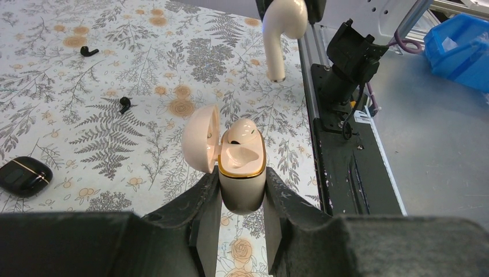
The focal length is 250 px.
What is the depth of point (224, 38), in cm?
58.6
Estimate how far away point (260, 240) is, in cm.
32.2
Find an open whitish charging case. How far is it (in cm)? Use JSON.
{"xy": [242, 173], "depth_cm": 10.7}
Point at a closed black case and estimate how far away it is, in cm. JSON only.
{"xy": [23, 175], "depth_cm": 29.0}
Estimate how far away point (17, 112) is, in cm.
36.4
